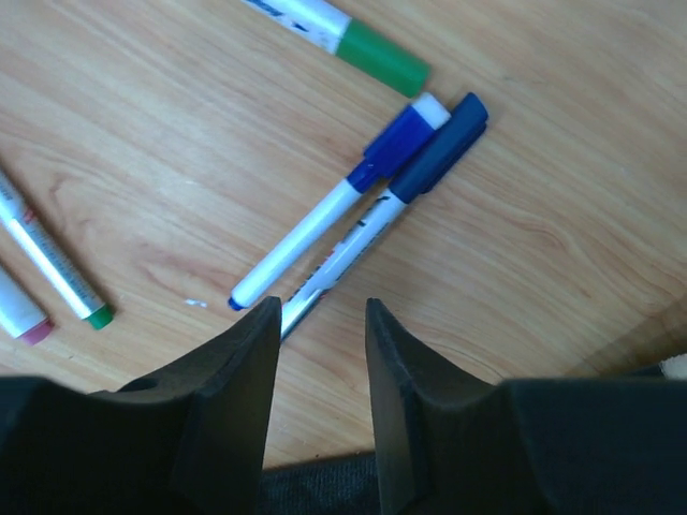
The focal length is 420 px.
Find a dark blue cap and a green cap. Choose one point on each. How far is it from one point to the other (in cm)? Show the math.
Dark blue cap: at (466, 126), depth ≈ 13.9 cm
Green cap: at (366, 48), depth ≈ 13.2 cm
Offset in the image plane ≈ 4.1 cm
Depth offset = 13.9 − 13.2 = 0.7 cm
Straight-line distance = √(offset in the image plane² + depth offset²) = √(4.1² + 0.7²) = 4.2 cm
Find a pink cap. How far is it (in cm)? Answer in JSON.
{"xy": [39, 333], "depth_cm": 18.0}
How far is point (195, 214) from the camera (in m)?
0.165
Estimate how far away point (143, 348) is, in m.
0.190
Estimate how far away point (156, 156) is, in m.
0.157
